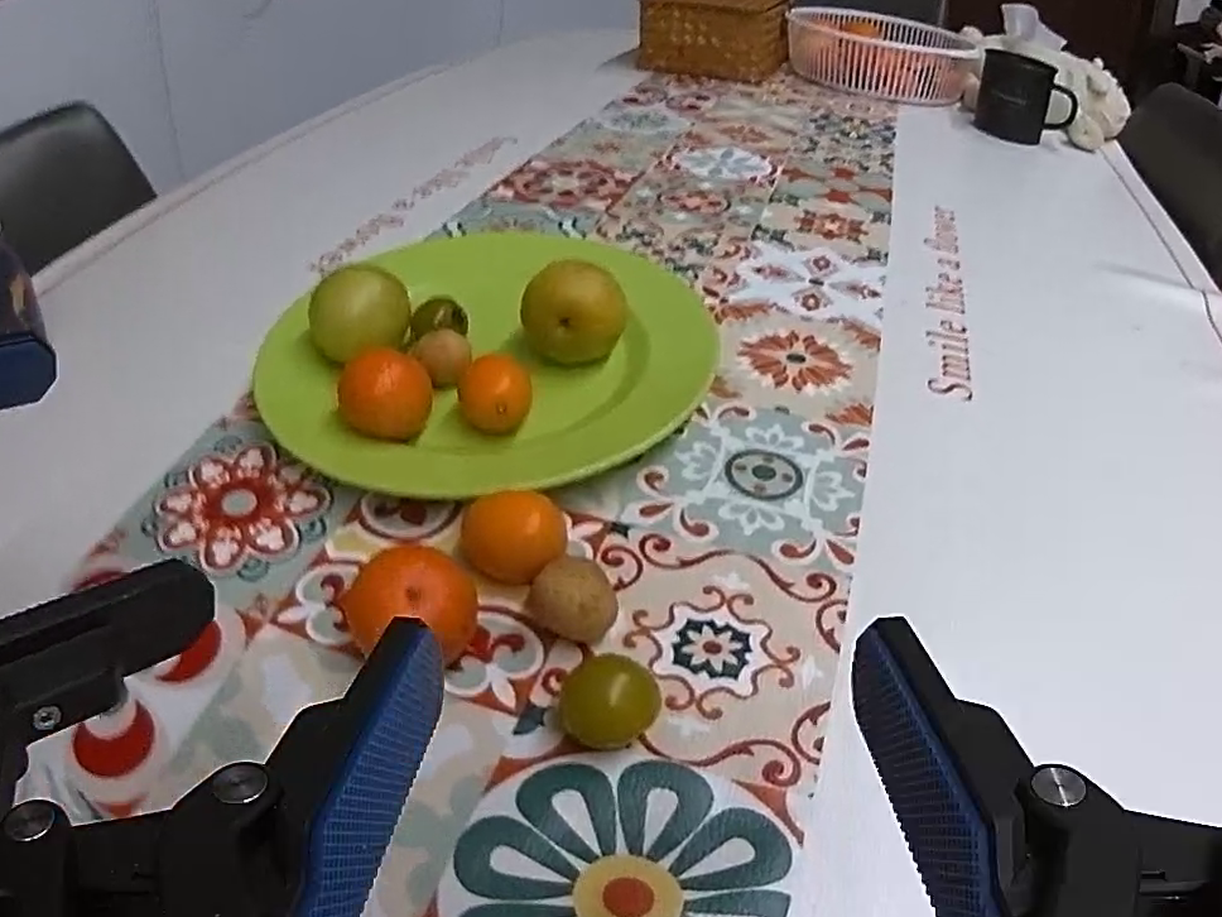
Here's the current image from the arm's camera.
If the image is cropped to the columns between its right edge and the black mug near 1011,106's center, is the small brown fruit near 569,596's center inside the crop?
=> no
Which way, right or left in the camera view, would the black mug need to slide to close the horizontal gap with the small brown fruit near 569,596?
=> left
